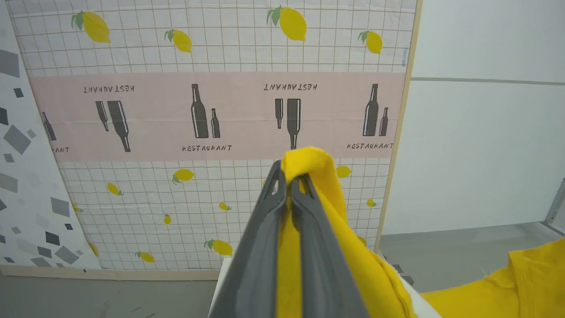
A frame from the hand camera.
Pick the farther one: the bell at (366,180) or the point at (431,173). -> can't see any bell
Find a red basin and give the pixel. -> not in the image
